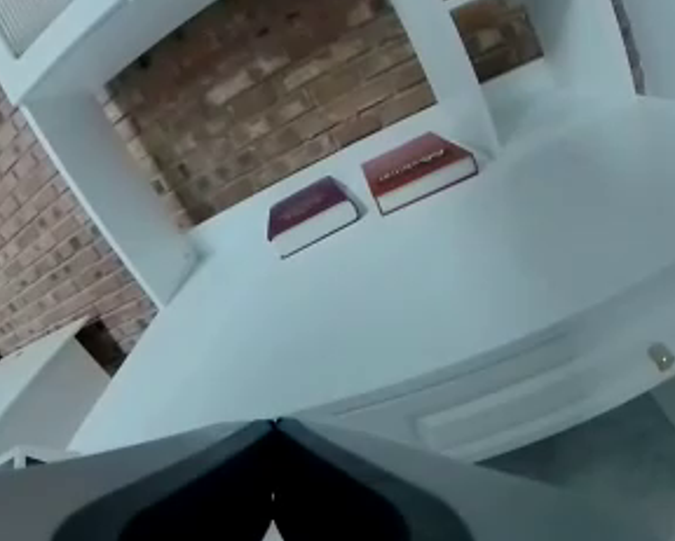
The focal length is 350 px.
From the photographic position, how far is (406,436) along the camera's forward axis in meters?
0.327

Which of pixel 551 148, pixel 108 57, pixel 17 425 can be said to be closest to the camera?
pixel 551 148

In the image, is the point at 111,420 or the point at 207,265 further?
the point at 207,265

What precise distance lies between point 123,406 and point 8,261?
1.035 m

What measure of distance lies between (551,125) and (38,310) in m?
1.628

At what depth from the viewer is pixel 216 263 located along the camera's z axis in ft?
2.529

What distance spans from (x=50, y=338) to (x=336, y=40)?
4.397 feet

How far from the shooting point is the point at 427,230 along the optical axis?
0.477m

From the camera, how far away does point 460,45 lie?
465mm

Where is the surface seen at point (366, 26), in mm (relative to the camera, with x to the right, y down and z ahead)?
(81, -538, 690)

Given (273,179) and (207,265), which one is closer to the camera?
(207,265)

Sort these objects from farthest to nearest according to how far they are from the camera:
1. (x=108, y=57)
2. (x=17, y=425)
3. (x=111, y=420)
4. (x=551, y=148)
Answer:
(x=17, y=425) → (x=108, y=57) → (x=551, y=148) → (x=111, y=420)

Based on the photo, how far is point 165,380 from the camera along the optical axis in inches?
17.73

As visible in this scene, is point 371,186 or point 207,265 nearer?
point 371,186

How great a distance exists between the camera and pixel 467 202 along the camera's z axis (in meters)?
0.489

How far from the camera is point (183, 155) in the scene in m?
0.814

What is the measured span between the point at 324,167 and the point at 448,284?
20.01 inches

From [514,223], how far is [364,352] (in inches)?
9.17

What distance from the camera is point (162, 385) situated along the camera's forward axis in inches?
17.39

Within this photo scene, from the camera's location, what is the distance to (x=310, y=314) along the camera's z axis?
0.440 m

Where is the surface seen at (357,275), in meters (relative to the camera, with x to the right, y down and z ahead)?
(0.027, 0.006, 0.469)

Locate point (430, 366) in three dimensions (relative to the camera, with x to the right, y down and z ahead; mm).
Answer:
(80, 82, 299)

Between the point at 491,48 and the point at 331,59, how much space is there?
372mm
